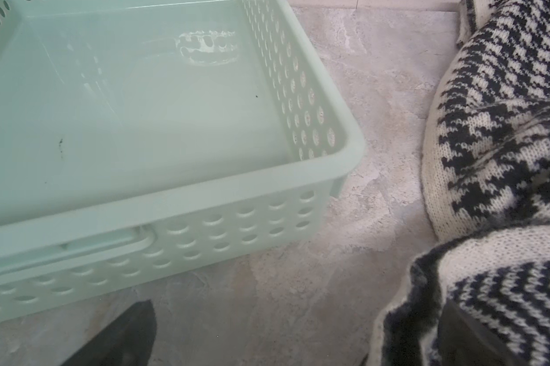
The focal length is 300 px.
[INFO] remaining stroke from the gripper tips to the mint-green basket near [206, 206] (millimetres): 30
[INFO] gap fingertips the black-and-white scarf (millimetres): 177
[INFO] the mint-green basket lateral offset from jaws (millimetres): 36 to the left
